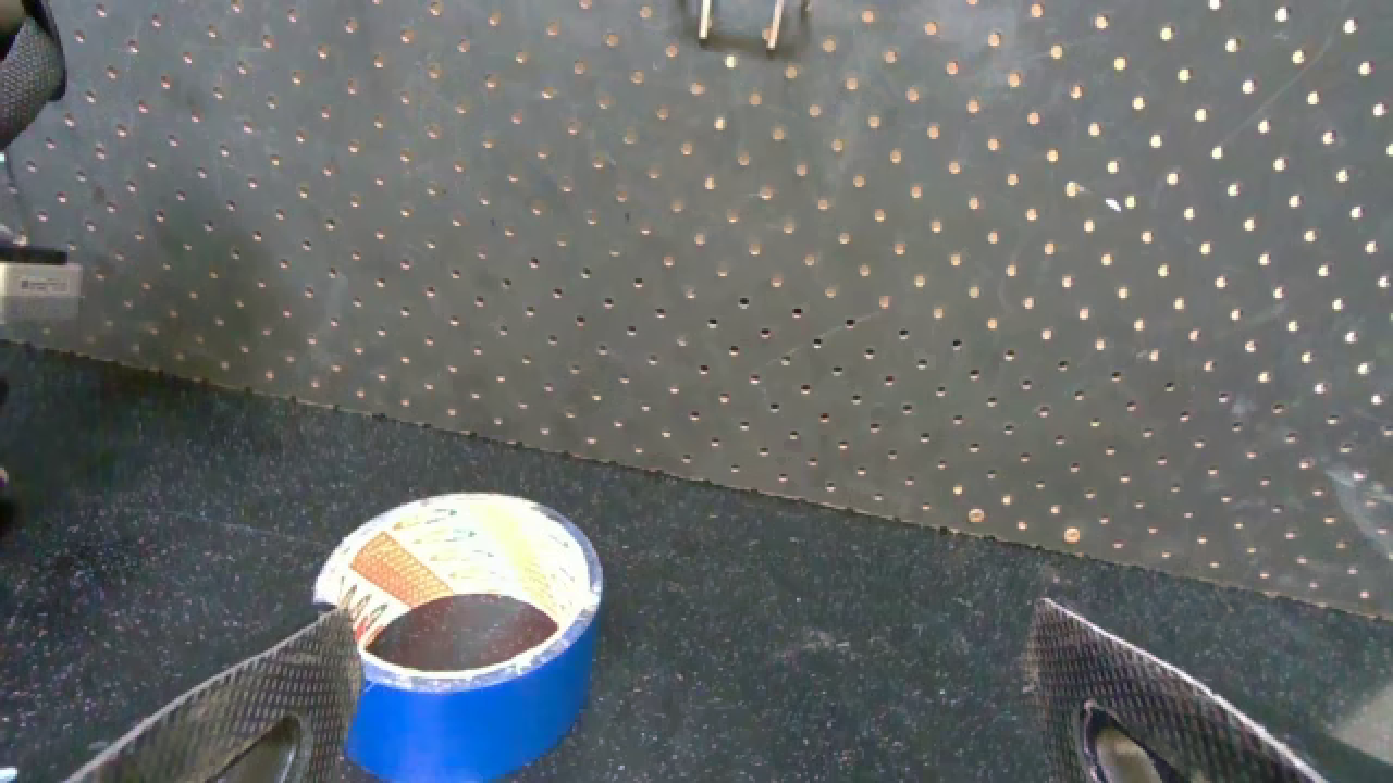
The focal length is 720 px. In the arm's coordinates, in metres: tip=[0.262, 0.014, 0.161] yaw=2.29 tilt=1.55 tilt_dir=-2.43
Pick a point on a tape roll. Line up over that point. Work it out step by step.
Tape roll: pixel (462, 610)
Going straight down, the gripper lands: below the image
Offset right in the image ~ -0.071 m
Offset up in the image ~ 0.136 m
Image right, in the arm's axes = (cos(yaw), sin(yaw)) = (cos(2.29), sin(2.29)) = (-0.659, 0.752)
Image up, in the arm's axes = (-sin(yaw), cos(yaw)) = (-0.752, -0.659)
Move = offset right * image right + offset up * image up = -0.071 * (-0.659, 0.752) + 0.136 * (-0.752, -0.659) = (-0.055, -0.143) m
Target = tip + move = (0.262, 0.014) + (-0.055, -0.143) = (0.207, -0.129) m
Length of the move = sqrt((-0.055)**2 + (-0.143)**2) = 0.153 m
Lined up before moving (within 0.02 m)? 0.153 >= 0.02, so no
